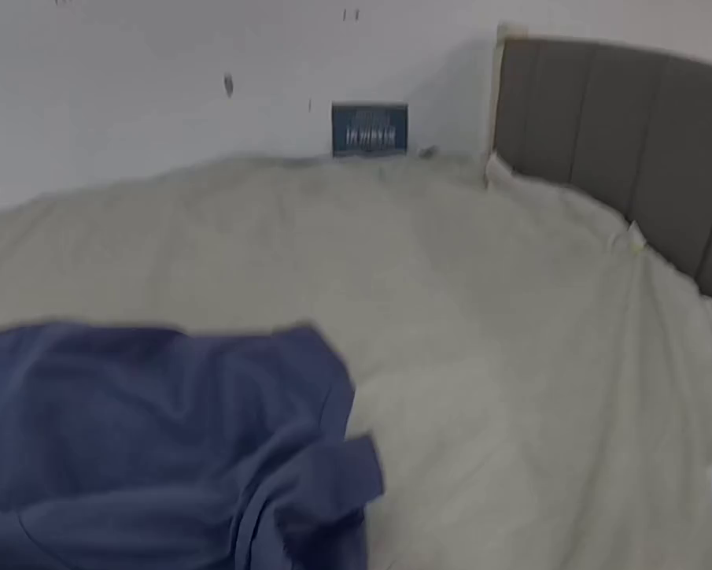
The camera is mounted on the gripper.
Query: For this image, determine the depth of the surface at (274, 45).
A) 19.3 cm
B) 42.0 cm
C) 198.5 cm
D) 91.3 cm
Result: D
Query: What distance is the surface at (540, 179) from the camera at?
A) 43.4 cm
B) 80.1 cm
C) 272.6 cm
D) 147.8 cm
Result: B
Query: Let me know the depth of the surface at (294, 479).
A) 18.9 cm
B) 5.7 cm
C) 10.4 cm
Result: A
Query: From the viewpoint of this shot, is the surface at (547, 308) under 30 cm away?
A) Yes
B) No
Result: B
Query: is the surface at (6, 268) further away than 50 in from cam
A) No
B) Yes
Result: A
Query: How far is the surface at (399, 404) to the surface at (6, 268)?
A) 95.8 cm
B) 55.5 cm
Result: B
